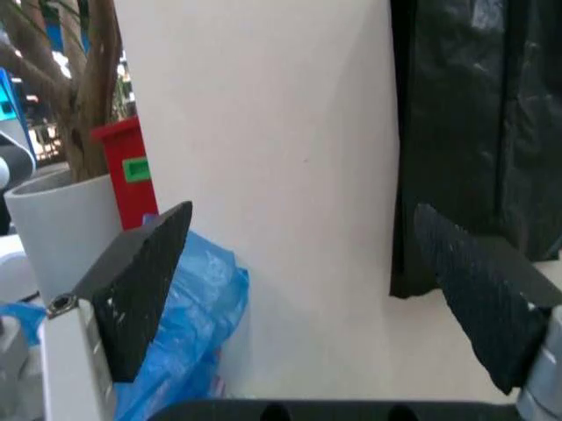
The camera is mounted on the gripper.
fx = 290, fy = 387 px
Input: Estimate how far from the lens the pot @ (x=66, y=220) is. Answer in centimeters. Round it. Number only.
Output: 69
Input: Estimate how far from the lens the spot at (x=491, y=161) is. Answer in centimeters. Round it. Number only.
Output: 41
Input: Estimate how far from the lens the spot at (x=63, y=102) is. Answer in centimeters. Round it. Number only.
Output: 79
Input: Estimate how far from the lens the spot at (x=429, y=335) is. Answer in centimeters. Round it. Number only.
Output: 55
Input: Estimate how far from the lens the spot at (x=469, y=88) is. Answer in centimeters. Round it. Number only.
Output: 38
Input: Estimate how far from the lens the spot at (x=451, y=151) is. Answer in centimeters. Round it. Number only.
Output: 40
